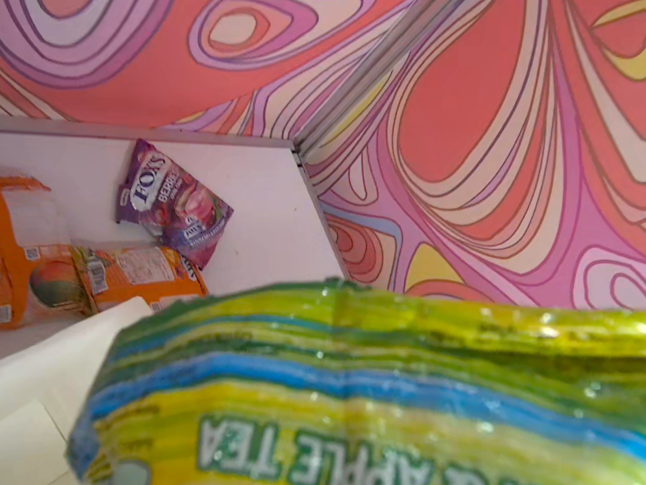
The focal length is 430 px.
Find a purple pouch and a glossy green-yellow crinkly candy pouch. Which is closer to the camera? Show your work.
Purple pouch: pixel (168, 201), depth ≈ 57.4 cm
Glossy green-yellow crinkly candy pouch: pixel (409, 471), depth ≈ 6.3 cm
Compare the depths: 6.3 < 57.4
Answer: glossy green-yellow crinkly candy pouch
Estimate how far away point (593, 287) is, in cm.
57.9
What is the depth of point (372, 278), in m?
0.834
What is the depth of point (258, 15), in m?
0.581
